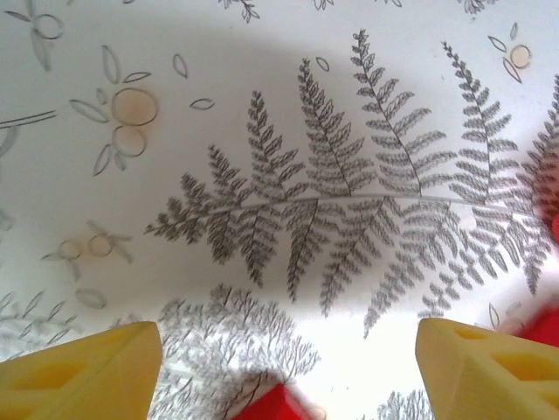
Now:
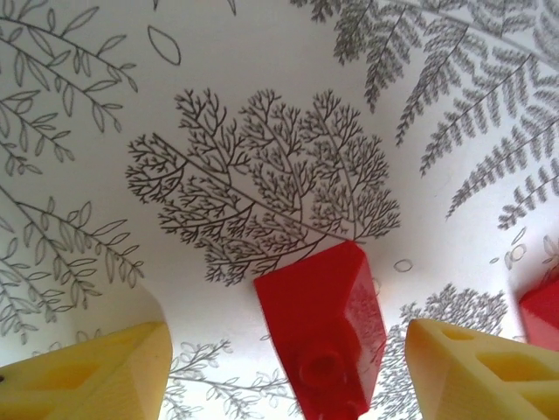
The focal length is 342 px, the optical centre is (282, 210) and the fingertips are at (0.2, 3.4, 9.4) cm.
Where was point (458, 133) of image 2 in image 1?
[345, 275]
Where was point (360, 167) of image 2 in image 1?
[267, 328]
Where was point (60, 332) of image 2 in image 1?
out of view
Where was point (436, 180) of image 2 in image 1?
[340, 316]
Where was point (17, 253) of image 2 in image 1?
out of view
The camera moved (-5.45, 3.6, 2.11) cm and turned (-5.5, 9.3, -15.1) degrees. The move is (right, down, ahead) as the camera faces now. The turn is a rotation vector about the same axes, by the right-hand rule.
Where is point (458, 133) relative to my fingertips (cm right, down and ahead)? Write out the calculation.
In image 1: (345, 275)
Lens distortion: small
With the camera's turn undone = (345, 275) rotated by (5.5, -9.3, 15.1) degrees = (275, 248)
Parallax in x = 275 - 458 = -183 px
Pixels from centre = 275 - 282 = -7 px
Depth = (focal length × move right - pixels from centre × move ahead) / parallax = (342 × (-5.45) - (-7) × 2.11) / (-183) = (-1863.9 - (-14.77)) / (-183) = -1849.13 / (-183) = 10.1 cm
Right of the camera = (x - centre x) × depth / focal length = (458 - 282) × 10.1 / 342 = 5.2 cm
Down from the camera = (y - centre y) × depth / focal length = (133 - 210) × 10.1 / 342 = -2.3 cm
Offset = (right, down, depth) - fingertips = (5.2, -2.3, 10.1) - (0.2, 3.4, 9.4) = (5.0, -5.7, 0.7) cm
Between the fingers? no
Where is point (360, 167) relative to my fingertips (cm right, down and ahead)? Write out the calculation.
In image 1: (267, 328)
Lens distortion: small
With the camera's turn undone = (267, 328) rotated by (5.5, -9.3, 15.1) degrees = (186, 280)
Parallax in x = 186 - 360 = -174 px
Pixels from centre = 186 - 282 = -96 px
Depth = (focal length × move right - pixels from centre × move ahead) / parallax = (342 × (-5.45) - (-96) × 2.11) / (-174) = (-1863.9 - (-202.56)) / (-174) = -1661.34 / (-174) = 9.5 cm
Right of the camera = (x - centre x) × depth / focal length = (360 - 282) × 9.5 / 342 = 2.2 cm
Down from the camera = (y - centre y) × depth / focal length = (167 - 210) × 9.5 / 342 = -1.2 cm
Offset = (right, down, depth) - fingertips = (2.2, -1.2, 9.5) - (0.2, 3.4, 9.4) = (2.0, -4.6, 0.1) cm
Between the fingers? no
